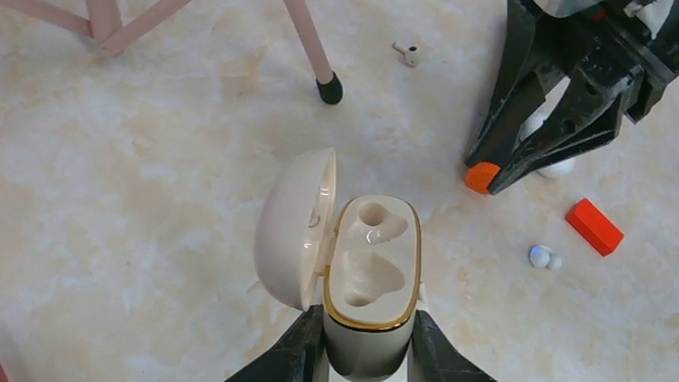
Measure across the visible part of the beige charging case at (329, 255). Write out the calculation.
Real size ≈ 4.1 cm
Edge pixels: (264, 209), (413, 316)
Apparent size = √((413 - 264)² + (316 - 209)²) = 183 px
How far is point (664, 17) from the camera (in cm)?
21.1
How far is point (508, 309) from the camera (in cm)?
40.4
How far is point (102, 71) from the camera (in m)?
0.378
